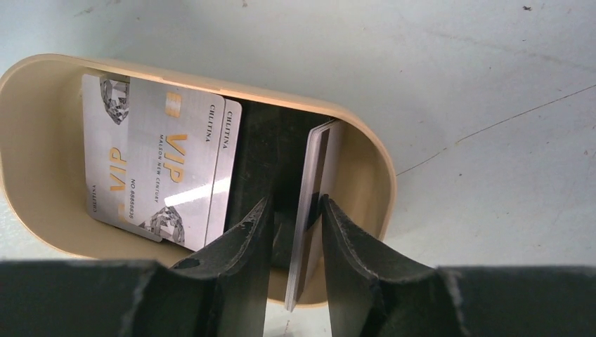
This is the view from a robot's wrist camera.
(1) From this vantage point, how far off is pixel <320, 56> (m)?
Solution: 0.16
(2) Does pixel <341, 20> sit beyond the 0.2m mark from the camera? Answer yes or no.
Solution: No
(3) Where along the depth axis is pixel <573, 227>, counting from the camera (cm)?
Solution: 17
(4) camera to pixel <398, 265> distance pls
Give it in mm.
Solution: 72
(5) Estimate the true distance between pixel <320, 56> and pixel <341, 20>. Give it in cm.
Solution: 2
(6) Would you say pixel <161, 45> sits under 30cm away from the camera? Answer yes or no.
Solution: Yes
